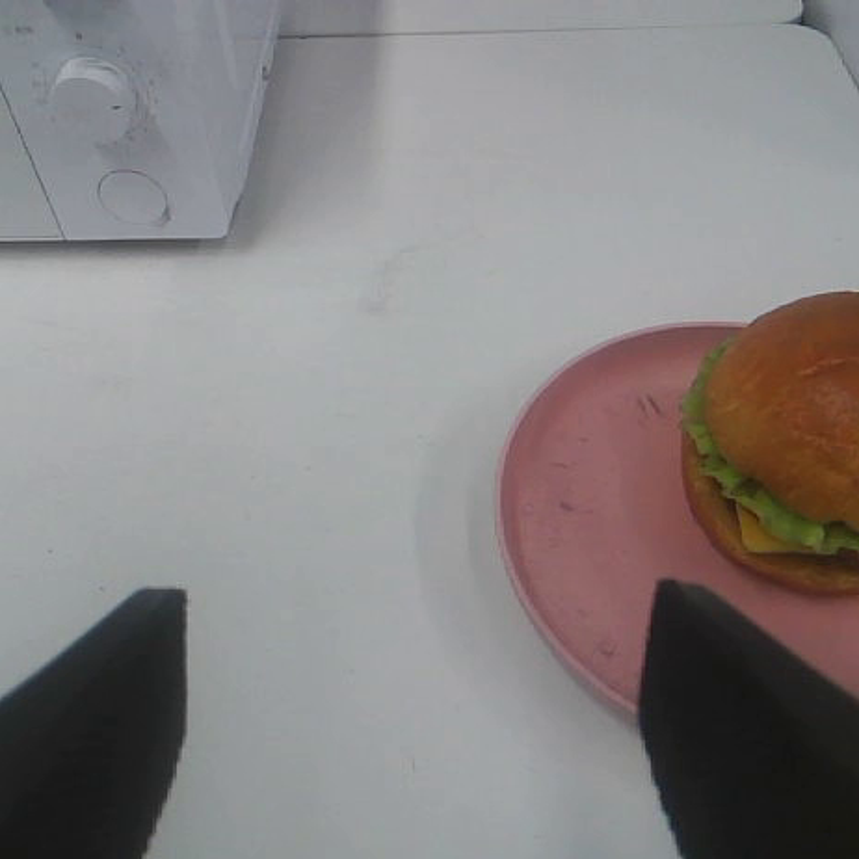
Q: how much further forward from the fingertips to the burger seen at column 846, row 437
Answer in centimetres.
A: About 19.3 cm along the axis.
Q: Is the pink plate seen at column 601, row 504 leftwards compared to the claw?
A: no
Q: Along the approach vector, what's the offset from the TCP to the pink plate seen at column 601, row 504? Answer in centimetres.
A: The pink plate seen at column 601, row 504 is 26.8 cm ahead.
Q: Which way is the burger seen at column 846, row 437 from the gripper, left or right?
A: My answer: right.
